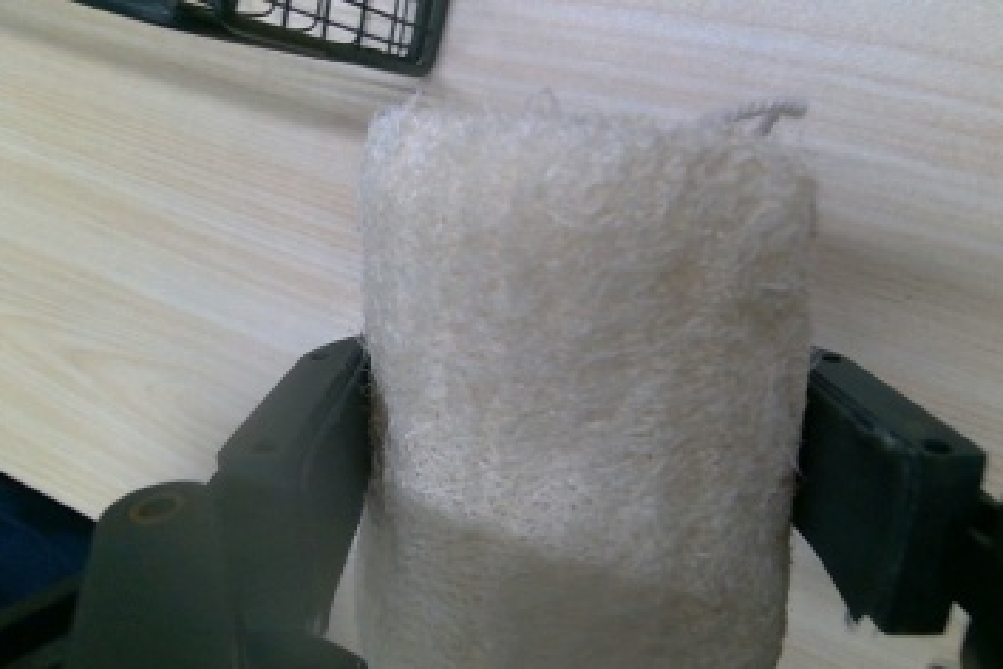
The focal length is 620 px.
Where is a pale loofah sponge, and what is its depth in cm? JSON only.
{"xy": [585, 242], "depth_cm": 6.7}
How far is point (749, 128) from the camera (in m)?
0.140
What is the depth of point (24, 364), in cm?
24.0
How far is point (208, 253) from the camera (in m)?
0.197
